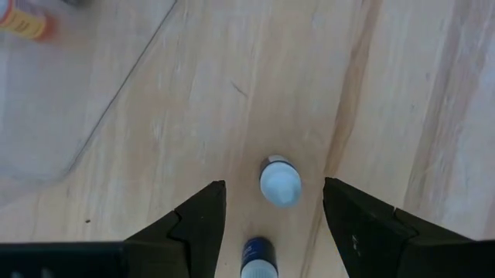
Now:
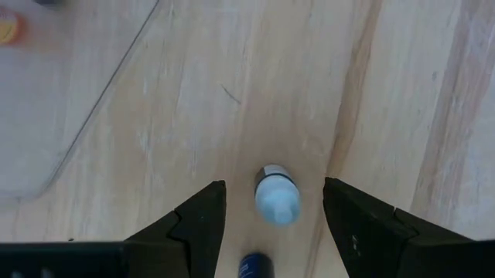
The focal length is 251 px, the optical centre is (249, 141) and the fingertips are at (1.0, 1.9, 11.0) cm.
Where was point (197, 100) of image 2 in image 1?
[208, 94]
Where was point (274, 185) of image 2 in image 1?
[278, 170]
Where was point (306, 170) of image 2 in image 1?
[307, 160]
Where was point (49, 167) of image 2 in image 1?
[71, 153]
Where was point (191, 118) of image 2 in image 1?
[201, 110]
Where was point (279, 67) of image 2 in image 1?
[284, 65]
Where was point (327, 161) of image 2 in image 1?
[327, 152]
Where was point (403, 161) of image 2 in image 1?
[397, 156]
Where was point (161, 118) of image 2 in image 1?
[174, 110]
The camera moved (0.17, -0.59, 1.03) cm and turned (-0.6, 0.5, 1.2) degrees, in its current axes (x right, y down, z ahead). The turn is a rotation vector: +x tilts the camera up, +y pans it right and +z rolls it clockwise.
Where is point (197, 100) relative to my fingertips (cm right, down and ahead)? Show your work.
Same point in image 1: (208, 94)
Lens distortion: small
With the camera's turn undone = (208, 94) rotated by (0.6, -0.5, -1.2) degrees = (205, 92)
Shift in x = 205 − 197 = 8 px, too small to triangulate
Depth ≈ 12.6 cm
Right of the camera = (x − centre x) × depth ÷ focal length = (197 − 249) × 12.6 ÷ 251 = -2.6 cm
Down from the camera = (y − centre y) × depth ÷ focal length = (100 − 141) × 12.6 ÷ 251 = -2.1 cm
From the fingertips = (right, down, depth) − fingertips = (-2.6, -2.1, 12.6) − (1.0, 1.9, 11.0) = (-3.6, -4.0, 1.6) cm
Between the fingers? no
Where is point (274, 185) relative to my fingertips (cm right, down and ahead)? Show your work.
Same point in image 1: (278, 170)
Lens distortion: small
With the camera's turn undone = (278, 170) rotated by (0.6, -0.5, -1.2) degrees = (276, 167)
Shift in y = 167 − 185 = -18 px
Pixels from centre = 167 − 141 = 26 px
Depth = (focal length × move down − pixels from centre × move ahead) ÷ shift = (251 × (-0.59) − 26 × 1.03) ÷ (-18) = (-148.09 − 26.78) ÷ (-18) = -174.87 ÷ (-18) = 9.7 cm
Right of the camera = (x − centre x) × depth ÷ focal length = (274 − 249) × 9.7 ÷ 251 = 1.0 cm
Down from the camera = (y − centre y) × depth ÷ focal length = (185 − 141) × 9.7 ÷ 251 = 1.7 cm
From the fingertips = (right, down, depth) − fingertips = (1.0, 1.7, 9.7) − (1.0, 1.9, 11.0) = (0.0, -0.2, -1.3) cm
Between the fingers? yes
